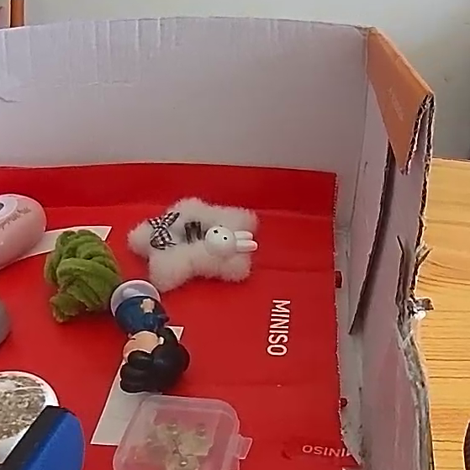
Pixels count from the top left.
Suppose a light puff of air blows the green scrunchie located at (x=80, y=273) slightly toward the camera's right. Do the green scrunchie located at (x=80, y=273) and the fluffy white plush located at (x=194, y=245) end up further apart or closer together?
closer together
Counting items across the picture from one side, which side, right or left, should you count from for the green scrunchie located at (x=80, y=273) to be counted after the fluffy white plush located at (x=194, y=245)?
right
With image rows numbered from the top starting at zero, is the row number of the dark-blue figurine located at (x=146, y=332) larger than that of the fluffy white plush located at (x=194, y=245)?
yes
